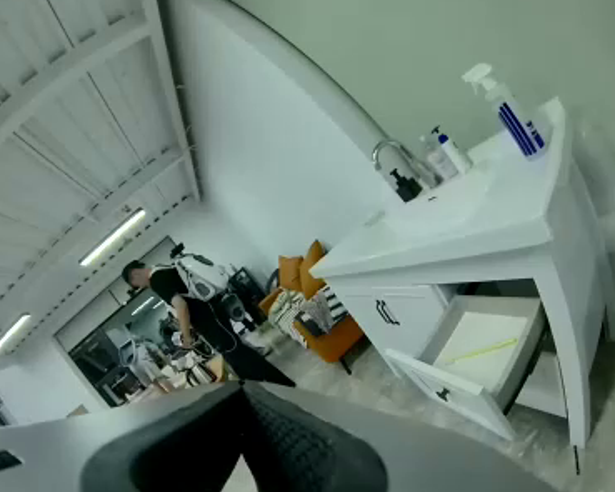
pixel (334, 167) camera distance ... 1420 mm
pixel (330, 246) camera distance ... 2093 mm
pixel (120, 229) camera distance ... 2747 mm
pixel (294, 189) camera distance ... 1915 mm
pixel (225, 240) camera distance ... 4435 mm
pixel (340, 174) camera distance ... 1420 mm
